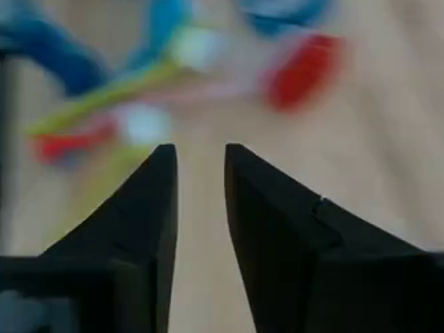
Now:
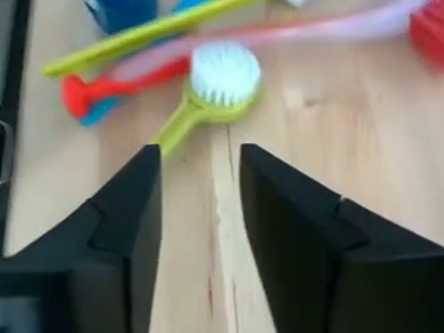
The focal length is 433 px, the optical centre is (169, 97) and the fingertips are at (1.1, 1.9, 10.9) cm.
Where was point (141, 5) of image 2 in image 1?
[88, 77]
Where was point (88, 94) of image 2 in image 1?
[55, 147]
